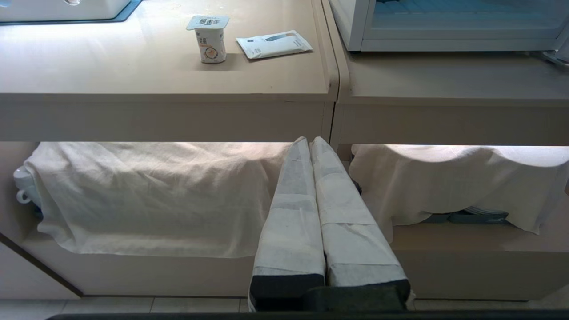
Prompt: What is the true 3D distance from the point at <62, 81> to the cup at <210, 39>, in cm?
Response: 24.4 cm

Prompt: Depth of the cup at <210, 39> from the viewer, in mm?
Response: 467 mm

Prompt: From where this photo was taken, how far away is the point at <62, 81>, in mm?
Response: 457 mm

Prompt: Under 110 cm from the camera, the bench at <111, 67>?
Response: yes

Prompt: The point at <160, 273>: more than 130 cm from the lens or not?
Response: no

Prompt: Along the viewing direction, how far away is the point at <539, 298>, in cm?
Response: 104.3 cm

